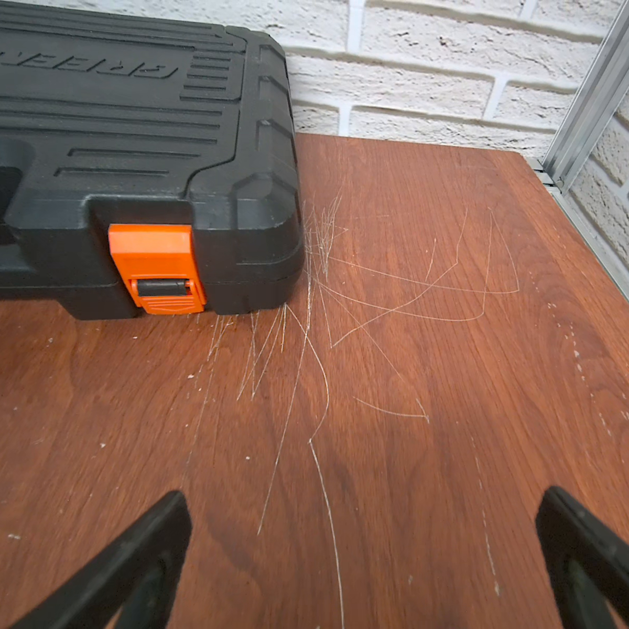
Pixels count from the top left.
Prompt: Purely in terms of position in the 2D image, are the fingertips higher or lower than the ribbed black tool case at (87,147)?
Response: Lower

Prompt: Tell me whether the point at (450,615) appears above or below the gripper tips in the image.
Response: Below

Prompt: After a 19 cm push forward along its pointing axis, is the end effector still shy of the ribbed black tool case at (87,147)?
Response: Nope

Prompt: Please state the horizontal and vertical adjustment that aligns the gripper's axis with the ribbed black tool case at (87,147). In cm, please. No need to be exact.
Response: 13 left; 8 up

